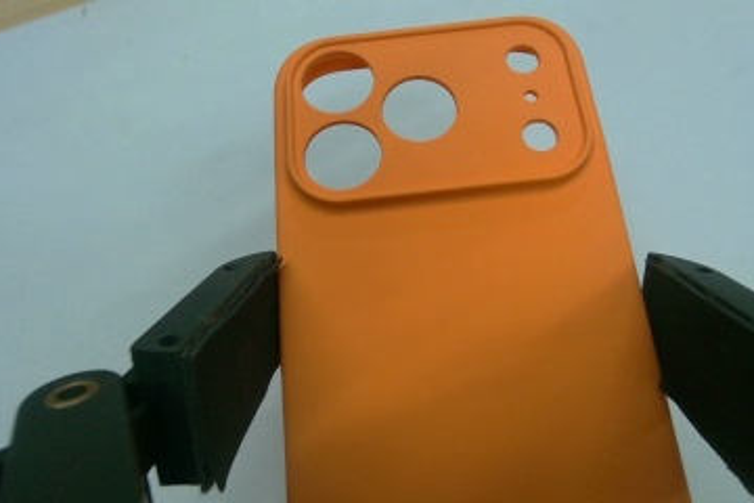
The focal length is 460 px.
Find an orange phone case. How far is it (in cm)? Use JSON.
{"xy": [474, 392], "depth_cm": 8.0}
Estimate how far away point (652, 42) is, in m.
0.214
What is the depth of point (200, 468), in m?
0.064
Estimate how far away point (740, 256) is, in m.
0.165
